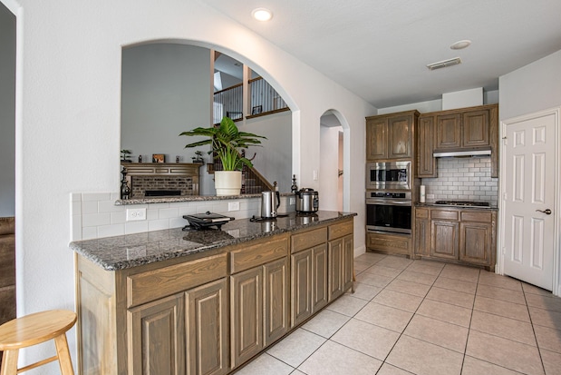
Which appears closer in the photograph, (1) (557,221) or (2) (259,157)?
(1) (557,221)

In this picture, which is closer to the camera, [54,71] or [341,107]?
[54,71]

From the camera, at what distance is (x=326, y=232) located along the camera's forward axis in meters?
2.67

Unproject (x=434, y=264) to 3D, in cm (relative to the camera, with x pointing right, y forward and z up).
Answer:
(243, 435, -122)

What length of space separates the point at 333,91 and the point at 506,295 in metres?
3.32

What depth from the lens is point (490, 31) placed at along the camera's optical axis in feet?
8.87

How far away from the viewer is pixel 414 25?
263cm

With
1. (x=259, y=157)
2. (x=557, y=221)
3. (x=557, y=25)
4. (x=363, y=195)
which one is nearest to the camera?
(x=557, y=25)

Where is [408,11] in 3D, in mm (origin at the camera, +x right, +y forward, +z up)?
(1116, 2400, 1534)

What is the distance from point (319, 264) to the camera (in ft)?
8.45

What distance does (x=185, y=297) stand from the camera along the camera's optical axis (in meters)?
1.49

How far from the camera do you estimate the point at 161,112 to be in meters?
6.86

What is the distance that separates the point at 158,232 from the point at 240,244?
60cm

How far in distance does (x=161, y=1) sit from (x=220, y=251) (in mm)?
1843

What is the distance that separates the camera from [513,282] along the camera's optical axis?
354 cm

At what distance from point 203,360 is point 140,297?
0.59 m

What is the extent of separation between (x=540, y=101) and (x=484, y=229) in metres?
1.82

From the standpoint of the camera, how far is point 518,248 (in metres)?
3.61

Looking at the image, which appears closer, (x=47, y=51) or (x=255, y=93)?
(x=47, y=51)

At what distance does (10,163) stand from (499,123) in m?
6.62

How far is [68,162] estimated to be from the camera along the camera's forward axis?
5.39ft

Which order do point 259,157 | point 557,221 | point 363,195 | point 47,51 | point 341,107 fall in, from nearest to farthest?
point 47,51
point 557,221
point 341,107
point 363,195
point 259,157

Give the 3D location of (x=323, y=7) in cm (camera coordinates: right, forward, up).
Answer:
(36, 235, 153)
